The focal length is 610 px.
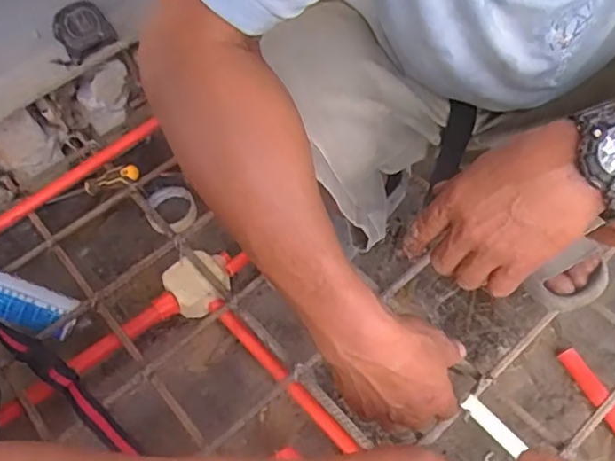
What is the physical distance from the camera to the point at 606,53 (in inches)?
21.46

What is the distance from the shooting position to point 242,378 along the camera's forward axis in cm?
92.0

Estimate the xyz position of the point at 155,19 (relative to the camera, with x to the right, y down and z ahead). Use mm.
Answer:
(-122, -170, 491)

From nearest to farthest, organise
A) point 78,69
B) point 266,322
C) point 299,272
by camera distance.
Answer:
point 299,272 < point 266,322 < point 78,69

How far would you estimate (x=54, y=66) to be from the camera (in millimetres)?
1063

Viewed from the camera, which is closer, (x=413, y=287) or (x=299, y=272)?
(x=299, y=272)

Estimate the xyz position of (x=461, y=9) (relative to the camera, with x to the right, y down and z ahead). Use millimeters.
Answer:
(124, -179, 493)

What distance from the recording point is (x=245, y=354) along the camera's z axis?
0.927 metres

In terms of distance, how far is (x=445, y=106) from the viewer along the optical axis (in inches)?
26.54

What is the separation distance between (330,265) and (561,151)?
0.569ft

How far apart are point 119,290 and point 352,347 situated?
25.75 inches

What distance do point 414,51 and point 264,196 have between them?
8.81 inches

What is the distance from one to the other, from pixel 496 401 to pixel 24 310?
2.316ft

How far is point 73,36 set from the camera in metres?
1.025

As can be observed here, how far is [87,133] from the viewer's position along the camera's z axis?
1.163 metres

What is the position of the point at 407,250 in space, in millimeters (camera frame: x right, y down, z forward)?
(84, 17, 511)

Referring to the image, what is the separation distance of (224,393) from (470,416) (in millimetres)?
358

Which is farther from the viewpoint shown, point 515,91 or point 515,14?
point 515,91

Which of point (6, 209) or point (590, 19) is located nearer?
point (590, 19)

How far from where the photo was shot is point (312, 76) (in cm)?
54.0

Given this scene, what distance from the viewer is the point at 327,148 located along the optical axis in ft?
1.720

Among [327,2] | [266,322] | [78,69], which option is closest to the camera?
[327,2]

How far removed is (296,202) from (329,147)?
0.112m
